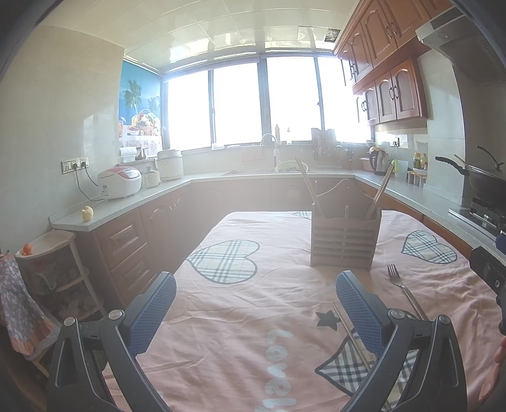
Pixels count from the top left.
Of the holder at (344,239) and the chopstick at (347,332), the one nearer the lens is the chopstick.
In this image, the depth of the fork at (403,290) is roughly 28.1 cm.
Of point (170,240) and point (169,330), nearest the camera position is point (169,330).
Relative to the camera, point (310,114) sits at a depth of 202.7 cm.
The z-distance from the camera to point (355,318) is 7.5 cm.
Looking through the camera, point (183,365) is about 19.7 cm away.
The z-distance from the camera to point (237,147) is 209.7 cm.
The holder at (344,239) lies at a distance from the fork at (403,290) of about 17.2 cm.
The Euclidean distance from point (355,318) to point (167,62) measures 284.2 cm.
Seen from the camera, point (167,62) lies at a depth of 171.8 cm.
